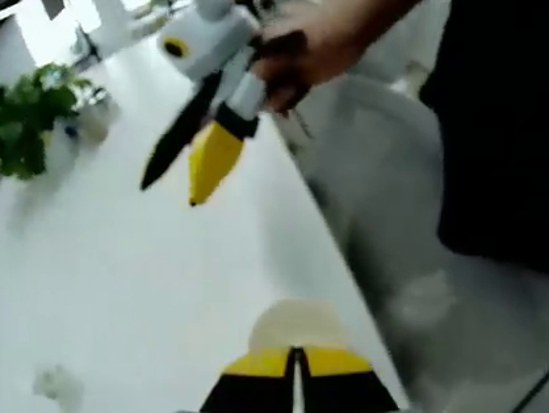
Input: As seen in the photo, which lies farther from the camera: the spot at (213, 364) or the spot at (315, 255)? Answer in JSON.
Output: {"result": "spot at (315, 255)"}
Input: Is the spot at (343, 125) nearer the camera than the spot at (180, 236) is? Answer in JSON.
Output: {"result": true}
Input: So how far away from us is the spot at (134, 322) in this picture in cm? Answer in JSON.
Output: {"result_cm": 31.2}
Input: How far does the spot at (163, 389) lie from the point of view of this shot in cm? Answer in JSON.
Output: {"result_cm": 25.3}
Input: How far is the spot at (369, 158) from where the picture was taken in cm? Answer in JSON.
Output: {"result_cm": 30.8}
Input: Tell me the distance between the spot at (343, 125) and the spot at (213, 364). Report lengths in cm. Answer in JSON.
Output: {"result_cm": 31.9}
